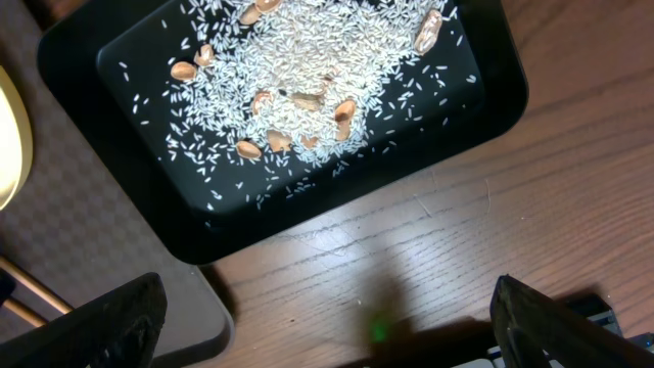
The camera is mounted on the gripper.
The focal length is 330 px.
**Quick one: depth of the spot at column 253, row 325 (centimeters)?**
32.6

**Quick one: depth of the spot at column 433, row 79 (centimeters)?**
23.0

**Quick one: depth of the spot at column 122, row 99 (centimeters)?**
25.5

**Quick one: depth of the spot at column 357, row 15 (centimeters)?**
21.9

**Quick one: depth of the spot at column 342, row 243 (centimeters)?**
28.6

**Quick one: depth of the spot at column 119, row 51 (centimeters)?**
24.3

